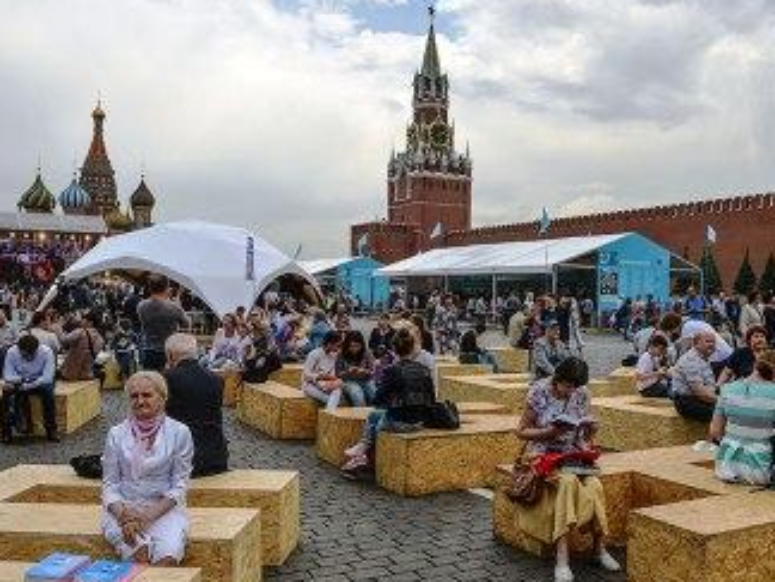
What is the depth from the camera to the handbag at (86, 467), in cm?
555.9
